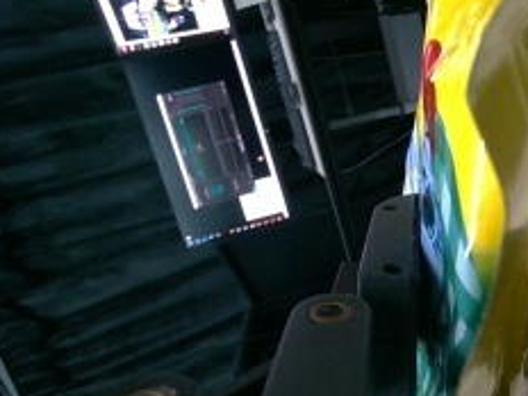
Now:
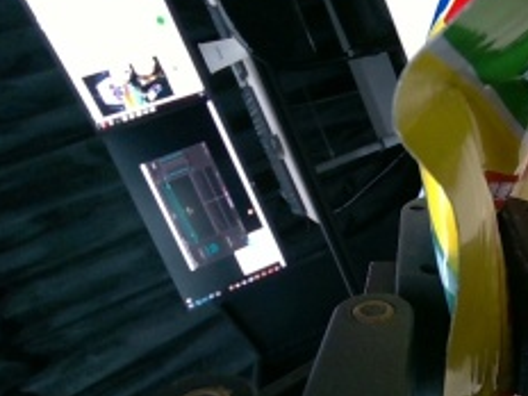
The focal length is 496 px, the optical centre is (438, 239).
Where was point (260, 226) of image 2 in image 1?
[268, 174]
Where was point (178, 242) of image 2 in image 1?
[185, 178]
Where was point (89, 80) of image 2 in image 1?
[115, 1]
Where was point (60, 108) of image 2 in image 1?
[84, 27]
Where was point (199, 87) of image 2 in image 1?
[224, 24]
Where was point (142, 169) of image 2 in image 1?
[158, 100]
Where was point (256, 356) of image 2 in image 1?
[248, 303]
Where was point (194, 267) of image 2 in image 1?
[198, 206]
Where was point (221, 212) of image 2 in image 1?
[232, 155]
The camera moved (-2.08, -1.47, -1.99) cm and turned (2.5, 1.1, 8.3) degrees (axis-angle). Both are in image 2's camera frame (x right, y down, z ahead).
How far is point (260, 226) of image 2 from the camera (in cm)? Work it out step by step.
Match in image 1: (268, 174)
Lens distortion: small
Corrected for the turn = (268, 174) rotated by (-2.5, -1.1, -8.3) degrees = (252, 221)
Disparity in x = 252 - 260 = -8 px, too small to triangulate
Depth ≈ 173.7 cm
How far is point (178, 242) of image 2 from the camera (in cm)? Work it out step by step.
Match in image 1: (185, 178)
Lens distortion: small
Corrected for the turn = (185, 178) rotated by (-2.5, -1.1, -8.3) degrees = (169, 237)
Disparity in x = 169 - 178 = -9 px, too small to triangulate
Depth ≈ 167.1 cm
